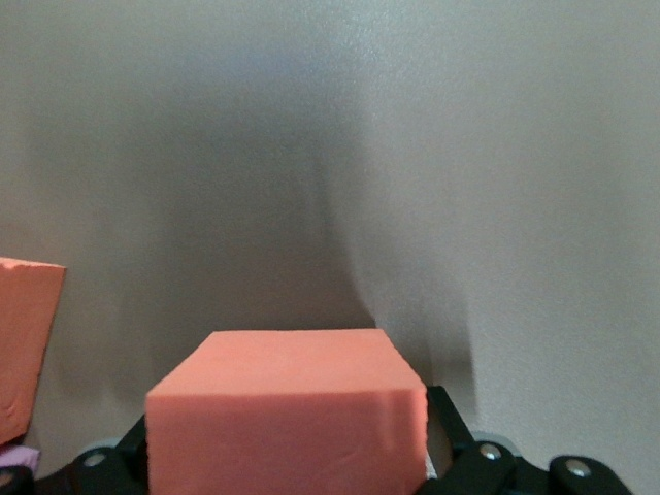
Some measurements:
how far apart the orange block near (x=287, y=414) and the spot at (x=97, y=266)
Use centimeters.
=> ~10.8cm
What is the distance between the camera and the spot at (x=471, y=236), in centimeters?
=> Somewhere near 15.9cm.
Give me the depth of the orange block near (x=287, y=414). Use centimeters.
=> Approximately 8.7cm.
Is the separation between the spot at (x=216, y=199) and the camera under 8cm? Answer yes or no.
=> No.
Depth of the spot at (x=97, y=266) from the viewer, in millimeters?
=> Depth: 153mm.
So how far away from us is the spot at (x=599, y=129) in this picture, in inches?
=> I'd say 6.5in.
